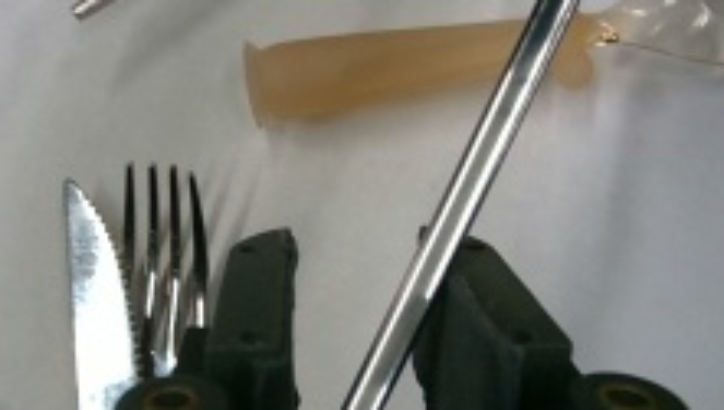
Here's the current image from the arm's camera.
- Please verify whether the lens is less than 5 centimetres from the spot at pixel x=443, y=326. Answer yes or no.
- no
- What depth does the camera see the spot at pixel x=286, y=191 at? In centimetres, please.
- about 17.3 centimetres
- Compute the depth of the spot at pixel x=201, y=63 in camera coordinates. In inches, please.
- about 7.4 inches
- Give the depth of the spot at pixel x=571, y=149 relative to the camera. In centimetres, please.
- about 17.3 centimetres
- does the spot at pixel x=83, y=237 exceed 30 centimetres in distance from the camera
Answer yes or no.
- no
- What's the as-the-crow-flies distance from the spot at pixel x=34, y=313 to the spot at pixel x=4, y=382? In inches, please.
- about 0.7 inches
